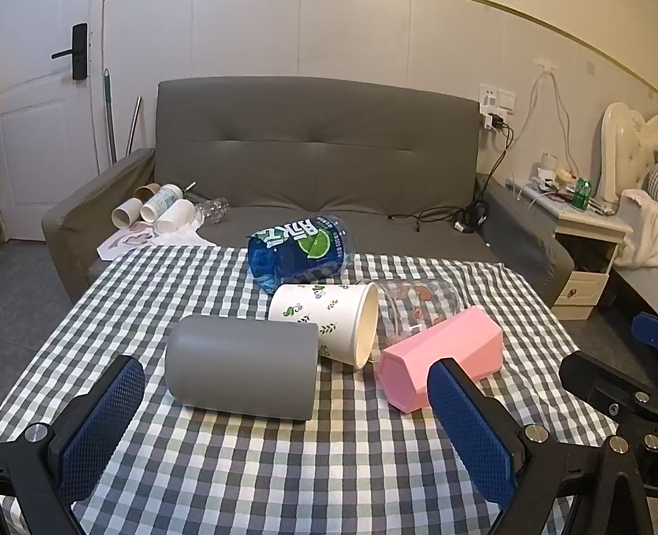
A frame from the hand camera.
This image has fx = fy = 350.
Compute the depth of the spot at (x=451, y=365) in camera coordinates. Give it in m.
0.103m
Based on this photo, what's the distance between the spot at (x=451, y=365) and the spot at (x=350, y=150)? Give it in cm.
107.2cm
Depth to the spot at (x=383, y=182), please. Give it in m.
1.125m
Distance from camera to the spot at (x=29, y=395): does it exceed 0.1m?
yep
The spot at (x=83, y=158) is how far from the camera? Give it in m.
1.159m
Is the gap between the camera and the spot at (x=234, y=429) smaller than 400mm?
yep
